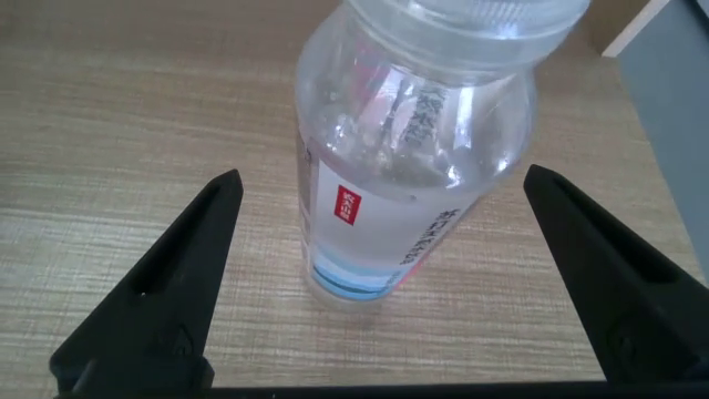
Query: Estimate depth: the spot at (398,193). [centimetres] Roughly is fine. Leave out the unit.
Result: 7
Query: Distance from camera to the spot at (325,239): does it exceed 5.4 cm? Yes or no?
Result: Yes
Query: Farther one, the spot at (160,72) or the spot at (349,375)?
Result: spot at (160,72)
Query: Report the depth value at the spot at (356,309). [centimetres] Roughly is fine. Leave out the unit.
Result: 21
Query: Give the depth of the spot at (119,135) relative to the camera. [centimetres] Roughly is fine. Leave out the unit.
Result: 24
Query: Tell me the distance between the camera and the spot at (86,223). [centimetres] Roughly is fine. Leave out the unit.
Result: 21
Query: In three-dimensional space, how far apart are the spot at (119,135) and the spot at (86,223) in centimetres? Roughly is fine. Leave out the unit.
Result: 6
